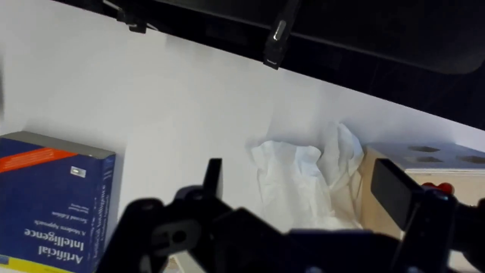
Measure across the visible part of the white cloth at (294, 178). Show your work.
Real size ≈ 15.9 cm
Endpoints: (257, 180), (359, 175)
Size in pixels = √((359 − 257)² + (180 − 175)²) = 102 px
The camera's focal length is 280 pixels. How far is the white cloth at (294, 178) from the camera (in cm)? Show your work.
Depth = focal length × real size / size in pixels = 280 × 15.9 / 102 = 43.6 cm
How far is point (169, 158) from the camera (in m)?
0.482
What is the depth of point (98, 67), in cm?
46.5
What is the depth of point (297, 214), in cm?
44.5
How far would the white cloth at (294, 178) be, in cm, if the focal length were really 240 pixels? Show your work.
Depth = focal length × real size / size in pixels = 240 × 15.9 / 102 = 37.4 cm
